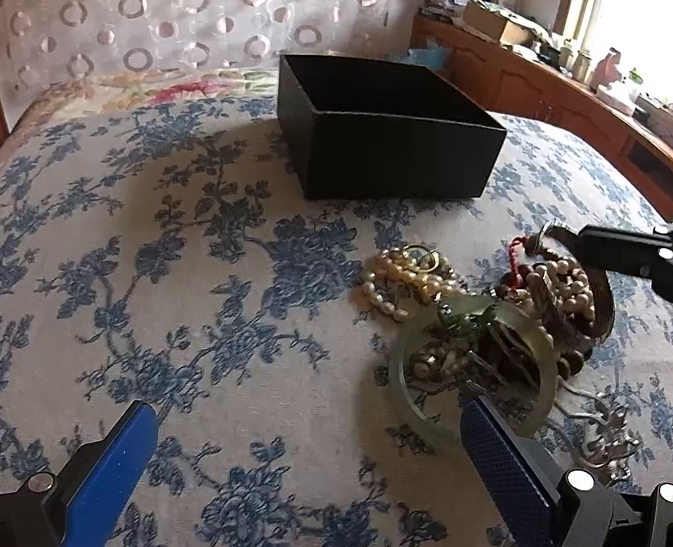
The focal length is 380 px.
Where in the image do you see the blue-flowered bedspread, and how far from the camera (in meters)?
x=188, y=308, 0.156 m
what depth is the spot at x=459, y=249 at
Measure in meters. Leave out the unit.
0.211
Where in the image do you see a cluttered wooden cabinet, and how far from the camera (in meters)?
x=582, y=94, 1.102 m
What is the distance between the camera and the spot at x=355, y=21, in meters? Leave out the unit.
1.800
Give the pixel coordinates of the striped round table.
not found
